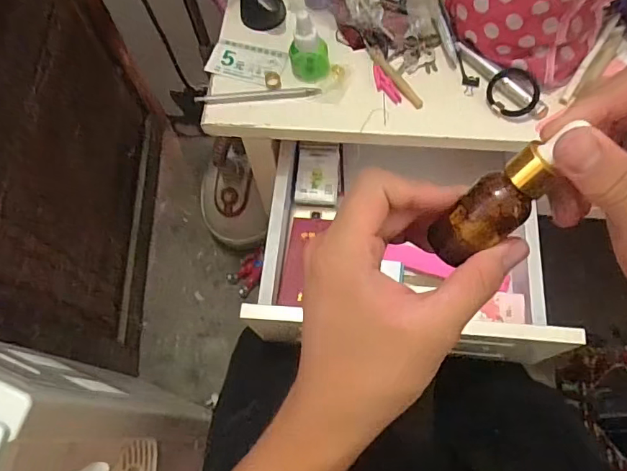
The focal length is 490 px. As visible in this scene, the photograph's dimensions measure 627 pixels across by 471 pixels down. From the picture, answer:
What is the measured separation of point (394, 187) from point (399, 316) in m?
0.06

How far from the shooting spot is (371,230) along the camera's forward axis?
21.6 centimetres

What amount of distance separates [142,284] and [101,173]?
0.32 m

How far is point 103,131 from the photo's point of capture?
1111 mm

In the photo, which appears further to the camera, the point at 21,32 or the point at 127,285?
the point at 127,285

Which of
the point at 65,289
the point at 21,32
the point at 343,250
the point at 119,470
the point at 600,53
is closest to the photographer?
the point at 343,250

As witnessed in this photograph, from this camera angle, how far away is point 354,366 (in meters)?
0.22

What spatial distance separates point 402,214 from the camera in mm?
232

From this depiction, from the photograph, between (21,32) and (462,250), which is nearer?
(462,250)

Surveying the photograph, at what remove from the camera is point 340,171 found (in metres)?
0.66

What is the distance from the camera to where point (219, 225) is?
3.853ft

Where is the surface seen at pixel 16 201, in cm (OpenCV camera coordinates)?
(-48.1, -5.6, 82.2)

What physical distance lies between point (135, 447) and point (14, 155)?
1.648ft

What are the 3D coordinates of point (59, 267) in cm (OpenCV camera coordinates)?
(-46.7, 5.9, 92.8)

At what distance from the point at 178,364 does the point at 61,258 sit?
1.364 feet

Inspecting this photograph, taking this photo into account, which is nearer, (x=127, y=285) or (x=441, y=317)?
(x=441, y=317)

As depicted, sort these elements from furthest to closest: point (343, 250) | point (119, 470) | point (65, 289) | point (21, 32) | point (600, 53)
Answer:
1. point (65, 289)
2. point (21, 32)
3. point (119, 470)
4. point (600, 53)
5. point (343, 250)

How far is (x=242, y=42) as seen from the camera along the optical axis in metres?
0.59

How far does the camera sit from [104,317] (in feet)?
3.52

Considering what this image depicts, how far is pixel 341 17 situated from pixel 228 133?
0.654 ft

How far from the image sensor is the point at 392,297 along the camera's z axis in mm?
218

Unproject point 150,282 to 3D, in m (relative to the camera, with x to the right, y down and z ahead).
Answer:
(-0.415, 0.120, 1.281)

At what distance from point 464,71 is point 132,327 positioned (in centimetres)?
95.9
